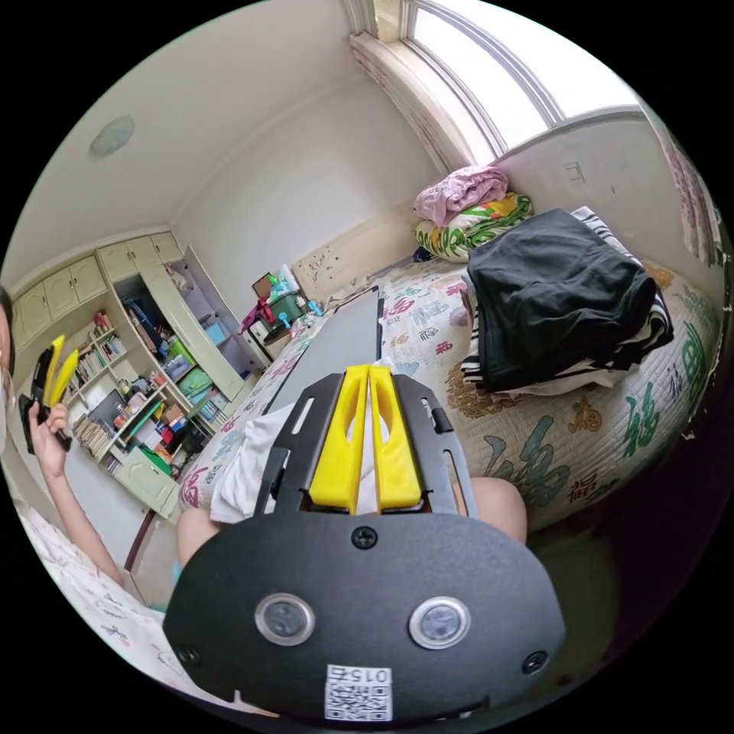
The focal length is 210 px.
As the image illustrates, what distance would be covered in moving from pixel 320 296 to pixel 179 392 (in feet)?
8.380

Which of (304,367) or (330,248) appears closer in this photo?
(304,367)

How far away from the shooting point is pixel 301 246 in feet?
9.270

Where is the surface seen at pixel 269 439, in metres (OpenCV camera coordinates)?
(-0.353, 0.249, 0.750)

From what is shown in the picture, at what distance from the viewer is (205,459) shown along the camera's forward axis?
916mm

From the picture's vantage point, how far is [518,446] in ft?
1.043

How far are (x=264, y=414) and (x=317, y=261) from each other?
268.9 cm

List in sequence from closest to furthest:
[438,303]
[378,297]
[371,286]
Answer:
1. [438,303]
2. [378,297]
3. [371,286]

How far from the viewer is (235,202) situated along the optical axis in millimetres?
2447

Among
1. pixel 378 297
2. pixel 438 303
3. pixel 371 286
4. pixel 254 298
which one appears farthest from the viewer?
pixel 254 298

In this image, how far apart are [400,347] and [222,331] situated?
12.945 ft

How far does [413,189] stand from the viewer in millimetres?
2224

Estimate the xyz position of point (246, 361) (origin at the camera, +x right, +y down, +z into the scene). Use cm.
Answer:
(-234.0, -24.2, 397.3)

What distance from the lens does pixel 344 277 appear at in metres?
2.961

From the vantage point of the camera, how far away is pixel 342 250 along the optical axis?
278.5cm

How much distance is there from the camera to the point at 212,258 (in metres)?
2.931

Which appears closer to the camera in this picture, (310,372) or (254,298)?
(310,372)

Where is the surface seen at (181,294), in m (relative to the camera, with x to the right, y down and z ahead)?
(-3.305, -1.428, 2.941)

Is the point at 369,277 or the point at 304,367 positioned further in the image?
the point at 369,277

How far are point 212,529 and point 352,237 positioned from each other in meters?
3.278

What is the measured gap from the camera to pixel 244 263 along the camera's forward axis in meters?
2.993

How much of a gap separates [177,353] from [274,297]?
1.829 meters

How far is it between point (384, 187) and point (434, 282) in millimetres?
2067
